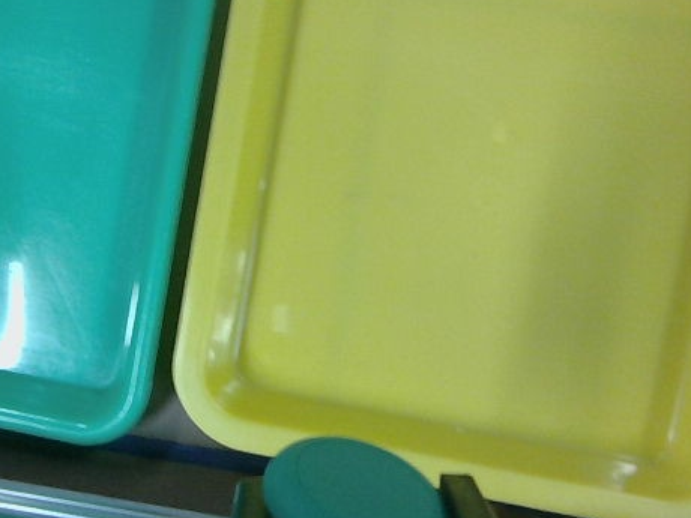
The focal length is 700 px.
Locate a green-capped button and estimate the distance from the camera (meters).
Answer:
(358, 508), 0.137 meters

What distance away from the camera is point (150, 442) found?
0.341 m

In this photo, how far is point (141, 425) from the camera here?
341 millimetres

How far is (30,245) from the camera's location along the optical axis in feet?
1.102

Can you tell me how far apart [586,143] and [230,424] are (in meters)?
0.213

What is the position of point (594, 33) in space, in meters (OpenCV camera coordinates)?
(0.118, -0.107, 0.341)

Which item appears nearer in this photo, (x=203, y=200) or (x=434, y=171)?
(x=203, y=200)

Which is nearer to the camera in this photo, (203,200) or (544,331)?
(203,200)

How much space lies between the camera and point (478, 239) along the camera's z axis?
0.342m

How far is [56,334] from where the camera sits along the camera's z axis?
1.104ft

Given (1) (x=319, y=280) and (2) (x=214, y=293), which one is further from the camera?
(1) (x=319, y=280)

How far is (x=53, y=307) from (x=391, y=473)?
9.53 inches

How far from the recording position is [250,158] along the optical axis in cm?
32.4

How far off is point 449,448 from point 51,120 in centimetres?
24.7

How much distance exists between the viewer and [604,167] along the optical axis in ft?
1.124

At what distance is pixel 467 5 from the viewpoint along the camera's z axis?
339 millimetres

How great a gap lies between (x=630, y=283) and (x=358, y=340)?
5.24 inches

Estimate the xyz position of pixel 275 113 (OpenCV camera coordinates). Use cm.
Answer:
(-3.4, -7.0, 33.5)
